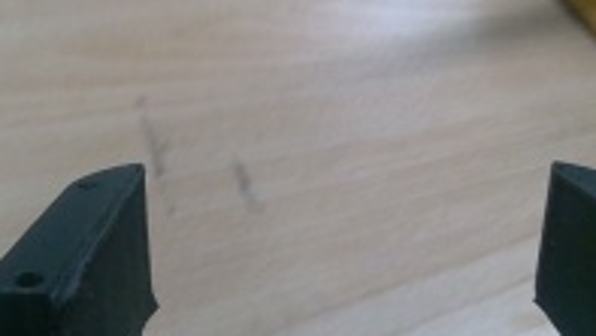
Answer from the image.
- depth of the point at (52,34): 0.204 m
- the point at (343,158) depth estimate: 0.186 m
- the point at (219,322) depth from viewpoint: 0.152 m
